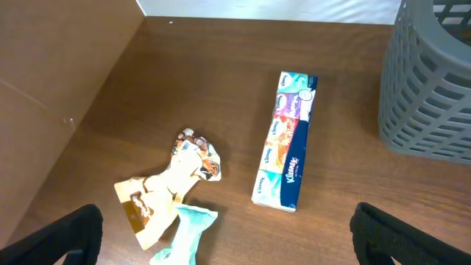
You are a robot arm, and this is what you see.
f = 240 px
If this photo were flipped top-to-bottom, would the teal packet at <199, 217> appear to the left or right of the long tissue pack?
left
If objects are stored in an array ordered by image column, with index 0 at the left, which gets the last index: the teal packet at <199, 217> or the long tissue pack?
the long tissue pack
